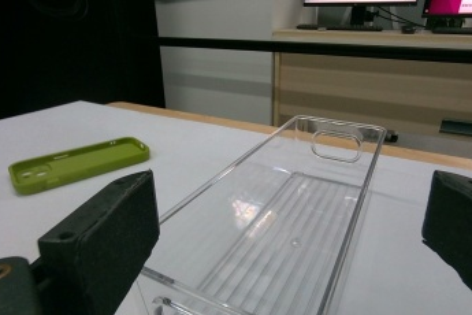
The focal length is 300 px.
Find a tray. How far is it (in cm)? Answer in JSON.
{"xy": [242, 270], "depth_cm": 22.3}
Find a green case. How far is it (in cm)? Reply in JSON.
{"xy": [51, 169], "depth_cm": 36.9}
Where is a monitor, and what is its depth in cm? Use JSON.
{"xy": [361, 14], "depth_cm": 170.9}
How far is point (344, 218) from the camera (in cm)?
28.3
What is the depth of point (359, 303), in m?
0.20
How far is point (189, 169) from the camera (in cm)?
37.4
